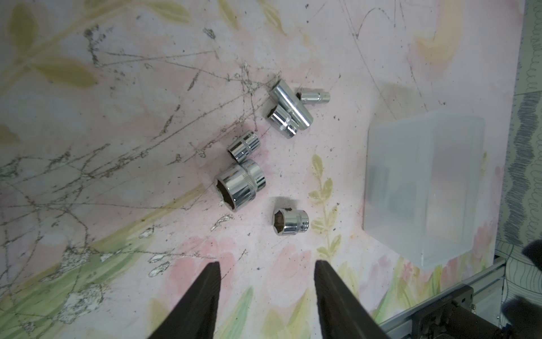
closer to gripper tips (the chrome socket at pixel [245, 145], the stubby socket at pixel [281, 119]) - the chrome socket
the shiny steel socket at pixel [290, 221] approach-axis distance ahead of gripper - 7 cm
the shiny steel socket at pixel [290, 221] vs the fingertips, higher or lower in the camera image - higher
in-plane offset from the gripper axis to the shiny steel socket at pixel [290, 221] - 2 cm right, 3 cm down
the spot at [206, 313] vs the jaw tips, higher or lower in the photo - lower
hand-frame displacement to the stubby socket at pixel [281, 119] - 1 cm right, 5 cm up, 11 cm forward
